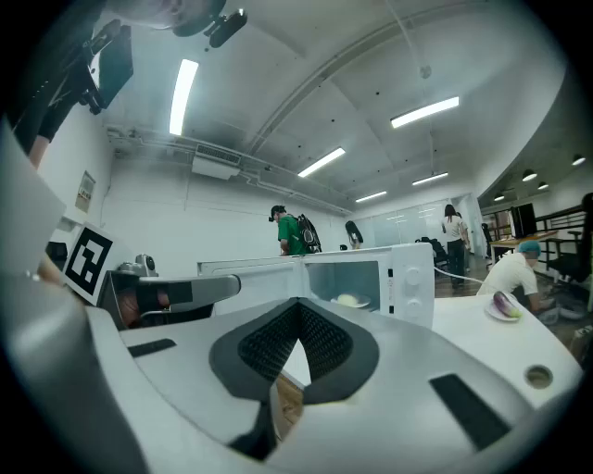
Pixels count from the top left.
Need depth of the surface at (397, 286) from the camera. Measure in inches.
11.2 inches
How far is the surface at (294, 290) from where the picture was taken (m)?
0.503 metres
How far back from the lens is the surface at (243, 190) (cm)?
359.6 centimetres
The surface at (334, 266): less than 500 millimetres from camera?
nope
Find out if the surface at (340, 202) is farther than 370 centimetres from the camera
yep
